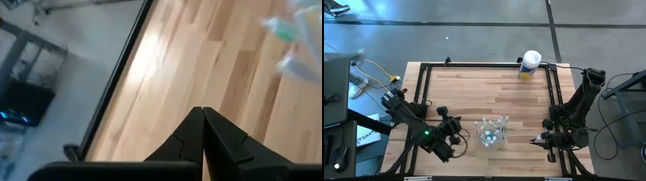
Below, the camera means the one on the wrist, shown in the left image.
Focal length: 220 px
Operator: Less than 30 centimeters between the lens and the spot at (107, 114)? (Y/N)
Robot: N
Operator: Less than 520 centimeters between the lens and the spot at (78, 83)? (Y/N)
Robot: Y
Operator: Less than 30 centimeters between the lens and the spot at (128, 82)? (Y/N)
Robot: N
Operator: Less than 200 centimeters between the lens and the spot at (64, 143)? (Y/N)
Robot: N
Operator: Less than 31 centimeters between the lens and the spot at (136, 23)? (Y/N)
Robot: N
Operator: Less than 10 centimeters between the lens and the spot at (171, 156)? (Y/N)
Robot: Y
